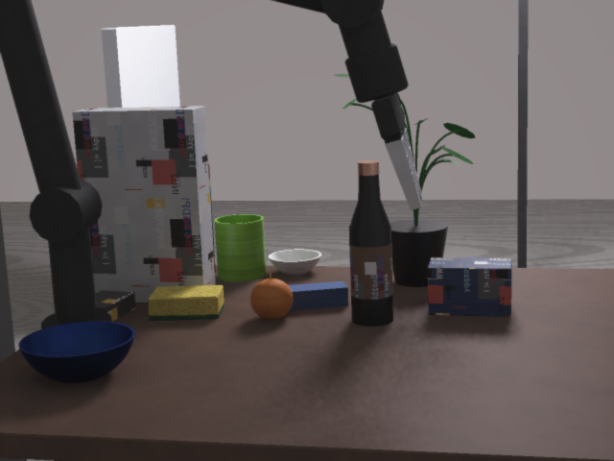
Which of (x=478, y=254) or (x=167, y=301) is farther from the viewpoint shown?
(x=478, y=254)

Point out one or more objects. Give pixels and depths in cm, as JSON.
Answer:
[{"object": "bowl", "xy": [78, 344], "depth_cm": 132.7}]

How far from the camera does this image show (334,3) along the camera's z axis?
121.9cm

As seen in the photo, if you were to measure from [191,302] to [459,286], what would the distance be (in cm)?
39.3

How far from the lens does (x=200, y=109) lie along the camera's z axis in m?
1.540

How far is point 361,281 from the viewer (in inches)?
55.76

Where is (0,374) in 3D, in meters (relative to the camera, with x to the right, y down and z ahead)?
(-0.394, 0.184, 1.290)

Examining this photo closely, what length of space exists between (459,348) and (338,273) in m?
0.443

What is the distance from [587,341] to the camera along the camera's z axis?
1325 mm

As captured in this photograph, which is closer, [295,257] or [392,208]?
[295,257]

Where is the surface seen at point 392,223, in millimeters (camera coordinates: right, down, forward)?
(142, -12, 1664)

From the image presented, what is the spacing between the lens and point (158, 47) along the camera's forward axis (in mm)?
3745

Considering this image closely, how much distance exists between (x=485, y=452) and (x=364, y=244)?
1.504ft

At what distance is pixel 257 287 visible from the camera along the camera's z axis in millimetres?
1464

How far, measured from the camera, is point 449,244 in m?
4.896

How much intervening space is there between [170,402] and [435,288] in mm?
465

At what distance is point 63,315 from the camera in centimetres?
137.6

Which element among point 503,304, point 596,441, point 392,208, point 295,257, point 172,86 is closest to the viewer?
point 596,441
